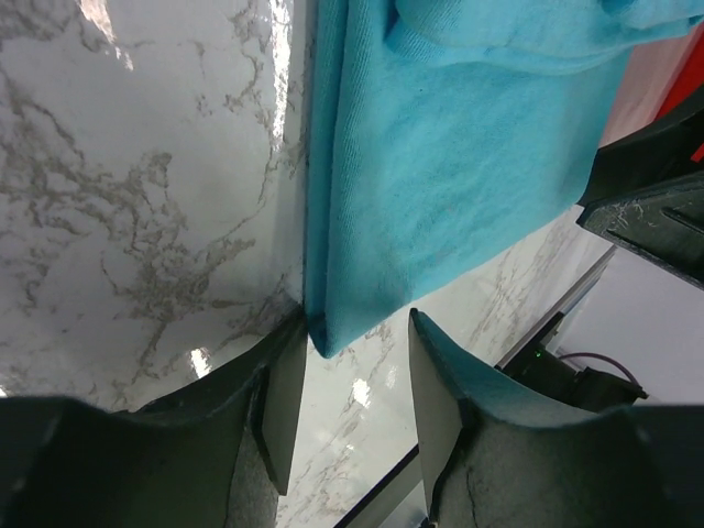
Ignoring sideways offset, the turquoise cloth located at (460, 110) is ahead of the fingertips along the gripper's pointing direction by 3 cm.
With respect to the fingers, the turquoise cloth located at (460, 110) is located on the right.
